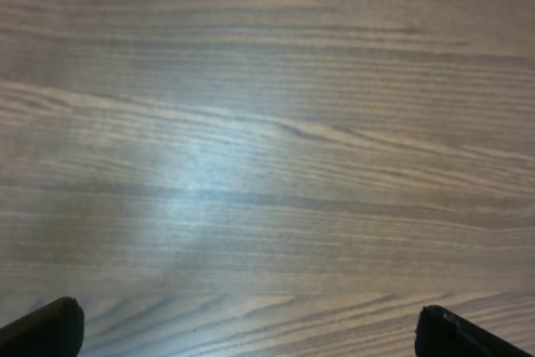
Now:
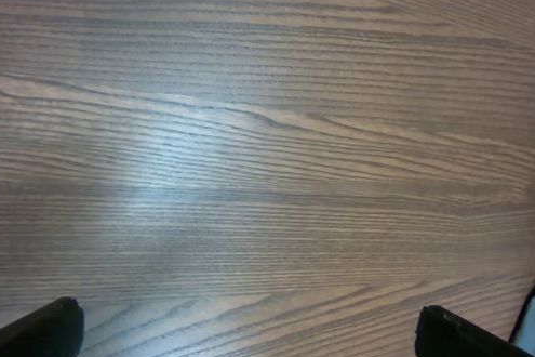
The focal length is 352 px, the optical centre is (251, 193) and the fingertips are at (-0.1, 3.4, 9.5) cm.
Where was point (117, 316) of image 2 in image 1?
[153, 307]
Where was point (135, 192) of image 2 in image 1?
[174, 193]
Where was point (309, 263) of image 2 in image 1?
[334, 268]
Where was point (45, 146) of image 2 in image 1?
[98, 150]
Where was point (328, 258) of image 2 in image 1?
[352, 263]
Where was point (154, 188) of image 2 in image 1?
[191, 190]
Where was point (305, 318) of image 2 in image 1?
[330, 322]
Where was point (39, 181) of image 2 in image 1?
[91, 180]
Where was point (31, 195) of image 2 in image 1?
[84, 193]
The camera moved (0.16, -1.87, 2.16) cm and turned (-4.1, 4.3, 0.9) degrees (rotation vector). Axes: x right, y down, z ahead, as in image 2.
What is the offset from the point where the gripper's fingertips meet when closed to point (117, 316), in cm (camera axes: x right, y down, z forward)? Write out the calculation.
Same point in image 1: (153, 307)
Lens distortion: small
With the camera's turn undone = (153, 307) rotated by (4.1, -4.3, -0.9) degrees = (128, 284)
Shift in y = 284 − 316 = -32 px
Pixels from centre = 284 − 193 = 91 px
Depth = (focal length × move down − pixels from centre × move ahead) ÷ shift = (352 × (-1.87) − 91 × 2.16) ÷ (-32) = (-658.24 − 196.56) ÷ (-32) = -854.8 ÷ (-32) = 26.7 cm
Right of the camera ≈ -10.3 cm
Down from the camera ≈ 9.4 cm
Offset = (right, down, depth) − fingertips = (-10.3, 9.4, 26.7) − (-0.1, 3.4, 9.5) = (-10.2, 6.0, 17.2) cm
Between the fingers? no
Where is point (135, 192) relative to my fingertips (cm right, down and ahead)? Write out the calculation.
Same point in image 1: (174, 193)
Lens distortion: small
With the camera's turn undone = (174, 193) rotated by (4.1, -4.3, -0.9) degrees = (145, 169)
Shift in y = 169 − 192 = -23 px
Pixels from centre = 169 − 193 = -24 px
Depth = (focal length × move down − pixels from centre × move ahead) ÷ shift = (352 × (-1.87) − (-24) × 2.16) ÷ (-23) = (-658.24 − (-51.84)) ÷ (-23) = -606.4 ÷ (-23) = 26.4 cm
Right of the camera = (x − centre x) × depth ÷ focal length = (135 − 251) × 26.4 ÷ 352 = -8.7 cm
Down from the camera = (y − centre y) × depth ÷ focal length = (192 − 193) × 26.4 ÷ 352 = -0.1 cm
Offset = (right, down, depth) − fingertips = (-8.7, -0.1, 26.4) − (-0.1, 3.4, 9.5) = (-8.6, -3.5, 16.9) cm
Between the fingers? no
